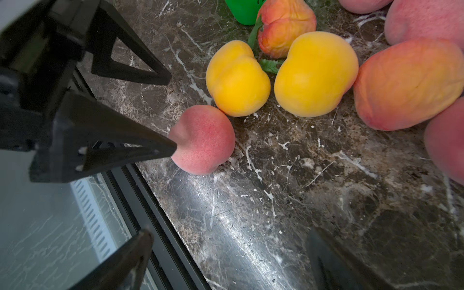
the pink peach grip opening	7.0 cm
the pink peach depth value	17.4 cm
